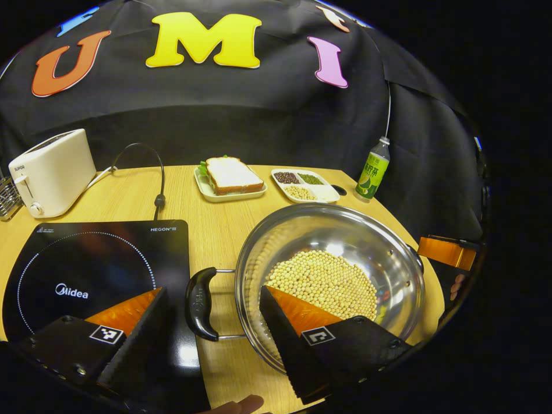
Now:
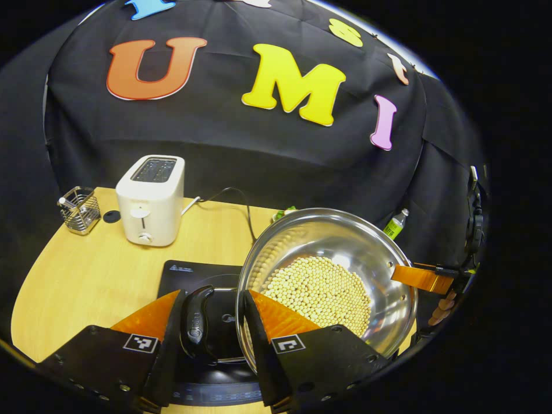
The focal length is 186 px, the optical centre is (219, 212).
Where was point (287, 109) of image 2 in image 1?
[198, 60]
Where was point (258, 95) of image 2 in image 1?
[162, 56]
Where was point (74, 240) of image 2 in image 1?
[1, 227]
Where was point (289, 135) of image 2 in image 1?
[208, 84]
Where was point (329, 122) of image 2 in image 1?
[255, 64]
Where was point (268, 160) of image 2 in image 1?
[187, 114]
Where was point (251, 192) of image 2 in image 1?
[180, 155]
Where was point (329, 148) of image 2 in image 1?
[265, 88]
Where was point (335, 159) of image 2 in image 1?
[276, 101]
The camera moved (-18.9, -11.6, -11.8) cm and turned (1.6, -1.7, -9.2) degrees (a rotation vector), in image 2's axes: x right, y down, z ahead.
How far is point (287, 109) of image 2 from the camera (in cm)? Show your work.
Same point in image 1: (198, 60)
Lens distortion: too large to triangulate
Depth ≈ 49.3 cm
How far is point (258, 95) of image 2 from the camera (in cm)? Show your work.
Same point in image 1: (162, 56)
Lens distortion: too large to triangulate
Depth ≈ 45.9 cm
